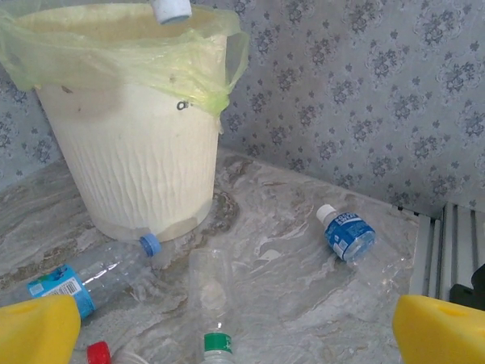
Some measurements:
Would nudging the camera rightward bring the blue label at (348,226) closer to the middle of the view? Yes.
Which side of the blue label at (348,226), left or right in the camera view, faces away from the blue-labelled bottle at (100,272)? Right.
